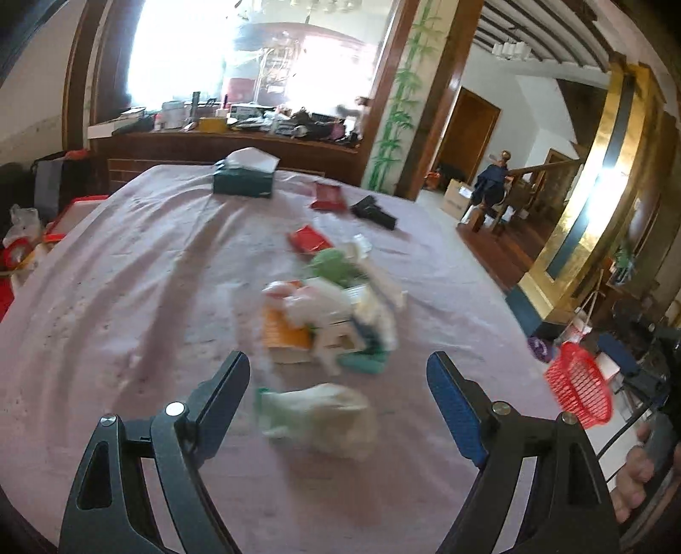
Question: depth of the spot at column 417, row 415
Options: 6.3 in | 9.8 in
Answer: 9.8 in

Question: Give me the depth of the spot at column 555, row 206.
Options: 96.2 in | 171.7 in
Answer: 96.2 in

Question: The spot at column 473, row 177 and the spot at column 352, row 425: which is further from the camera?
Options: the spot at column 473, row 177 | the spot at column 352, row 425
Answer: the spot at column 473, row 177

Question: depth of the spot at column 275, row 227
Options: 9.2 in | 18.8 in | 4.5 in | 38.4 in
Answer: 18.8 in

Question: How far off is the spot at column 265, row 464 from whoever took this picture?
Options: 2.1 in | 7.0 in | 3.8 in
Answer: 7.0 in

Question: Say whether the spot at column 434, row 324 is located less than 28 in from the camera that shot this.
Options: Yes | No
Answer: Yes

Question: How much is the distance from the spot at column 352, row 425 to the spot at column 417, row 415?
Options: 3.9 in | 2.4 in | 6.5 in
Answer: 3.9 in

